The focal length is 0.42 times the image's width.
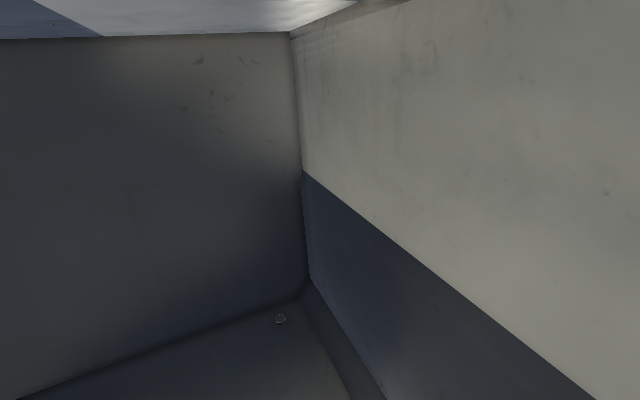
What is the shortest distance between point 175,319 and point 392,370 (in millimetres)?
598

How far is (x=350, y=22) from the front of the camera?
41.7 centimetres

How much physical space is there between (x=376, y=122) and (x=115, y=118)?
0.519m

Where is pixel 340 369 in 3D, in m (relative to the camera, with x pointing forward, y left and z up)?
(0.698, -0.050, -0.415)

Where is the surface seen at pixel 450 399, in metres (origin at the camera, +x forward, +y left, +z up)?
(0.385, -0.176, -0.270)

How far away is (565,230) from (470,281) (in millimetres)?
123

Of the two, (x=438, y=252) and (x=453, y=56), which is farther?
(x=438, y=252)

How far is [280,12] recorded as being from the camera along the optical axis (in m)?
0.420

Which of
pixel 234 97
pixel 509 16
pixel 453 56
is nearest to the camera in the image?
pixel 509 16

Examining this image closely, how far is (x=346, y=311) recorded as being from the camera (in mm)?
685

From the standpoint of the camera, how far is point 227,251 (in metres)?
0.780

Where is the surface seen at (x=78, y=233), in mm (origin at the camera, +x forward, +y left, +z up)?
(619, 525, -73)

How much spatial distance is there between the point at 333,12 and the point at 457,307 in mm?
463

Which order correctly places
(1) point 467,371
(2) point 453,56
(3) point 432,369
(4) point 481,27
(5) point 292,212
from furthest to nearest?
(5) point 292,212 → (3) point 432,369 → (1) point 467,371 → (2) point 453,56 → (4) point 481,27

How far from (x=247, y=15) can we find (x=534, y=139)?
410 mm

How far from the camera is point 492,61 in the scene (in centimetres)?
24.1

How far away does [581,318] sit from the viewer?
0.224 metres

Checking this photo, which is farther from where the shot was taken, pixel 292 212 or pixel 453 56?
pixel 292 212

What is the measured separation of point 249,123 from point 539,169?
59.0 cm

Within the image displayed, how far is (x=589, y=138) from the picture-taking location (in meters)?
0.193

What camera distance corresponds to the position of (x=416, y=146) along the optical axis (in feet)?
1.147

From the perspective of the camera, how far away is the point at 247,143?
27.36 inches

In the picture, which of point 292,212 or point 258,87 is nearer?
point 258,87
